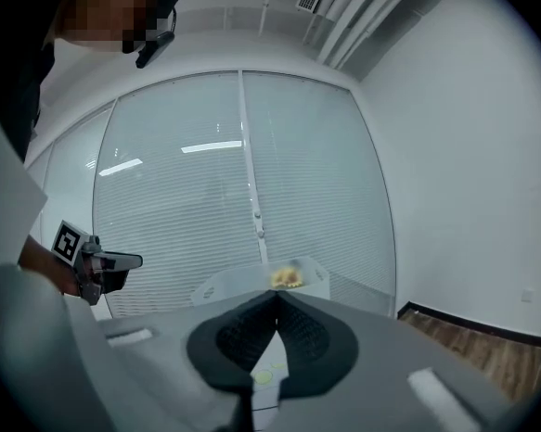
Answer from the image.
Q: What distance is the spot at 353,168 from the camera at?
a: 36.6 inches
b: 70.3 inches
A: a: 36.6 inches
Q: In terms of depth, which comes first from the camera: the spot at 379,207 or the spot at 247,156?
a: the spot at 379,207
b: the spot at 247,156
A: b: the spot at 247,156
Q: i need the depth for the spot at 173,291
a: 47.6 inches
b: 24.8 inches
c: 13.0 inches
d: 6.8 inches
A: b: 24.8 inches
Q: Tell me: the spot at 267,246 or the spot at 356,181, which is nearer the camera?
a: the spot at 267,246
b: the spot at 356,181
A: a: the spot at 267,246
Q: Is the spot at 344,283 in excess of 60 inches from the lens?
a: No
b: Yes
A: a: No
